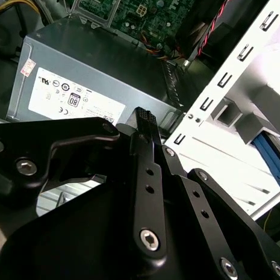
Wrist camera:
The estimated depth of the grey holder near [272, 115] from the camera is 0.317 metres.
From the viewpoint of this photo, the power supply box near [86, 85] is 0.196 metres away.
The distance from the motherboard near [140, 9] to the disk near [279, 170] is 0.259 metres.
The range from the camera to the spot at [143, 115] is 0.146 metres.
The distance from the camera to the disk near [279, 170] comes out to 0.304 metres.
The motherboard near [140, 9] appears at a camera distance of 0.280 metres.
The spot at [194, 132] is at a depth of 0.203 metres.
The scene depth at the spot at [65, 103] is 0.205 metres.
